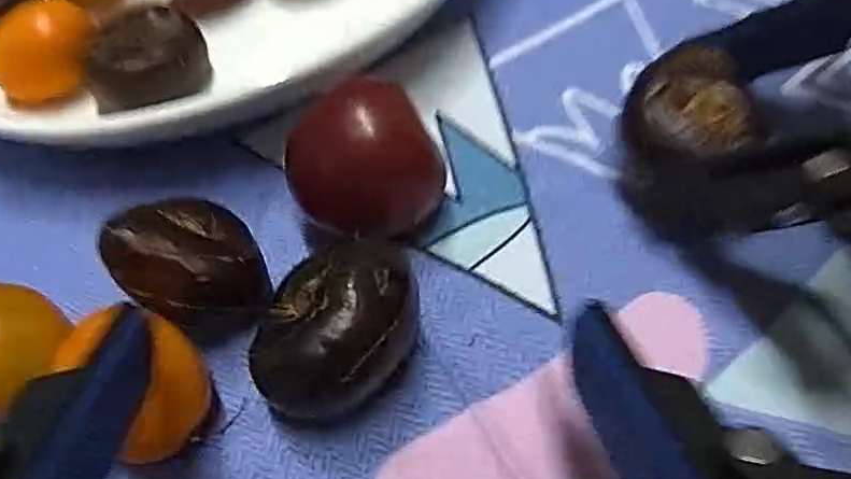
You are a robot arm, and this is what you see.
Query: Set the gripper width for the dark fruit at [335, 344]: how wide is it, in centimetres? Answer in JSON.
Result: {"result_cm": 4.1}
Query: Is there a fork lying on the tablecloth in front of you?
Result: No, no fork is visible.
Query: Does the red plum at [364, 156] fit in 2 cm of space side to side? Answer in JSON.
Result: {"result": false}
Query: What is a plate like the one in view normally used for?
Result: Serving or holding food
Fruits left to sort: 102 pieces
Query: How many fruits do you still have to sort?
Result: 102 pieces
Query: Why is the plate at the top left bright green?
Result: The plate at the top left is white, not green.
